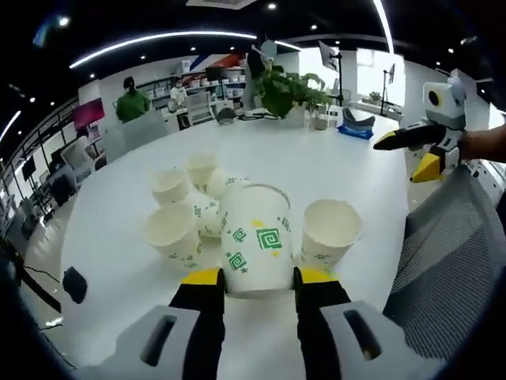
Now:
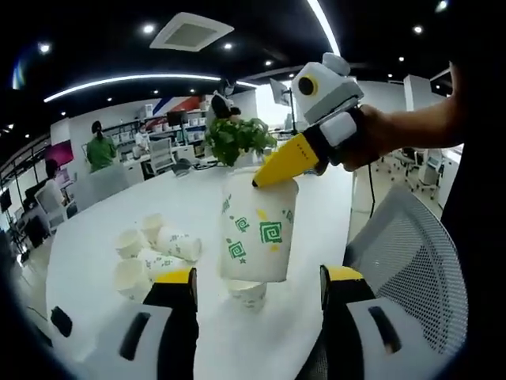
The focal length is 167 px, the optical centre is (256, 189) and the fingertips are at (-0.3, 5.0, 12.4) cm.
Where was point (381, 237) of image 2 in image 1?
[442, 213]
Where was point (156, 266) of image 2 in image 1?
[208, 213]
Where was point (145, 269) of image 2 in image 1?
[193, 217]
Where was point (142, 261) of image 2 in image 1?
[190, 207]
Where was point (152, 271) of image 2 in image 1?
[202, 220]
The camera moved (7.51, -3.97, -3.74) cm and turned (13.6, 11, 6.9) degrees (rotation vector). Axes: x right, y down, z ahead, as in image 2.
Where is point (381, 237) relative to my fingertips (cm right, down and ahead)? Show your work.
Match in image 1: (442, 213)
Lens distortion: too large to triangulate
Depth ~ 23.9 cm
Right of the camera ~ 23.4 cm
Down from the camera ~ 9.0 cm
From the fingertips = (right, down, depth) - fingertips = (23.4, 9.0, 23.9) - (-0.3, 5.0, 12.4) = (23.7, 4.0, 11.5) cm
Would closing now pinch that exact spot? no
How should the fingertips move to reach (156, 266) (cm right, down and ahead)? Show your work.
Match in image 1: (208, 213)
Lens distortion: too large to triangulate
Depth ~ 23.2 cm
Right of the camera ~ -17.7 cm
Down from the camera ~ 13.5 cm
From the fingertips = (right, down, depth) - fingertips = (-17.7, 13.5, 23.2) - (-0.3, 5.0, 12.4) = (-17.4, 8.5, 10.8) cm
Would closing now pinch that exact spot? no
